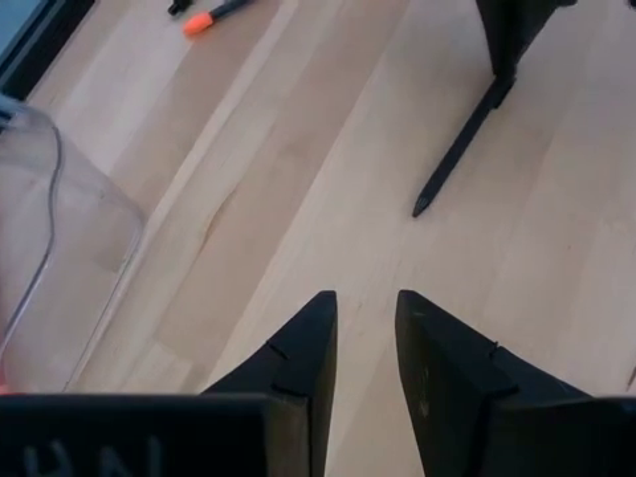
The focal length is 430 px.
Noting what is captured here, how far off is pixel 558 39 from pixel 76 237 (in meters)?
0.39

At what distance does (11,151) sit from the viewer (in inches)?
13.13

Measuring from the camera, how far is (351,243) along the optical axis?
0.29m

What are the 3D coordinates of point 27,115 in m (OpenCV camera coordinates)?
(-0.229, -0.096, 0.340)

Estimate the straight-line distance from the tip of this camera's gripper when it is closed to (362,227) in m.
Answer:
0.19

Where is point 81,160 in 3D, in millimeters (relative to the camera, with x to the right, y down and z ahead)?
(-179, -58, 327)

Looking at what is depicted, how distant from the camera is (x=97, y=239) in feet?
1.01

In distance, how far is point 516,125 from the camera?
30.7 cm

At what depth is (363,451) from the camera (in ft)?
0.85

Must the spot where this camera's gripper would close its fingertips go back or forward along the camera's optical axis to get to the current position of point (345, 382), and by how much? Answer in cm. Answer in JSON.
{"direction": "forward", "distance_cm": 16.2}

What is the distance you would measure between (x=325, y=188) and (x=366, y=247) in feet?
0.17

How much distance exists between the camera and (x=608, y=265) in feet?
0.91

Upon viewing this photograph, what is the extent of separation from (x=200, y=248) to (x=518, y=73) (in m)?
0.27

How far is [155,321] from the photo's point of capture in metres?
0.29

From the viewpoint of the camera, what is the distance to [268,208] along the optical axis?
1.001ft

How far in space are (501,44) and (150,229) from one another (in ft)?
0.90

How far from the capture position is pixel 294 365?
0.07m

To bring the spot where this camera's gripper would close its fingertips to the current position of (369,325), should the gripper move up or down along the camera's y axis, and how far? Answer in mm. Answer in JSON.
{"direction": "down", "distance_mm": 36}

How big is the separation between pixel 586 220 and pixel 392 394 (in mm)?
175

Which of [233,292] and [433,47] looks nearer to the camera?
[233,292]

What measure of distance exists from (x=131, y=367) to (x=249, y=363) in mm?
251

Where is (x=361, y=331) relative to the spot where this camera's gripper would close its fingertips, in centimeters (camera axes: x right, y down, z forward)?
(1.6, 4.1, 16.9)

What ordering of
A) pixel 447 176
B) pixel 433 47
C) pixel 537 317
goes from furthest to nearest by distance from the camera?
1. pixel 433 47
2. pixel 447 176
3. pixel 537 317

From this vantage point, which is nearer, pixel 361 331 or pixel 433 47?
pixel 361 331

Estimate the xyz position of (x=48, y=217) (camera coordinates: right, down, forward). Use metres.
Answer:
(-0.198, -0.015, 0.317)

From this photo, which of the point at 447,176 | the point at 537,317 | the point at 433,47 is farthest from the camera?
the point at 433,47

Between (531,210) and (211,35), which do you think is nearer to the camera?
(531,210)
